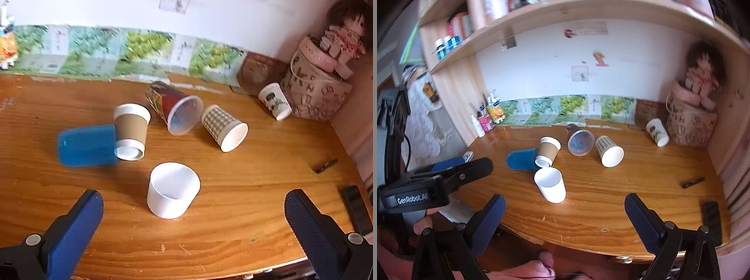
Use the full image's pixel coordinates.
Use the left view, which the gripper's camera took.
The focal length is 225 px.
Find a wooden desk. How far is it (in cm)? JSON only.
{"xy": [9, 205], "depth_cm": 26.4}
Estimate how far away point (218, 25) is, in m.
0.564
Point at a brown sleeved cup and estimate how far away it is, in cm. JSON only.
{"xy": [130, 132], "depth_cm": 37.1}
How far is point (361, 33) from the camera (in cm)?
46.8
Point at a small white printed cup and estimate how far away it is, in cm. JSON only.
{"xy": [275, 101], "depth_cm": 58.0}
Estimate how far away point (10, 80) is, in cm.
44.3
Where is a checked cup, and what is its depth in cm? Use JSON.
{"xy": [224, 127], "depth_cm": 43.8}
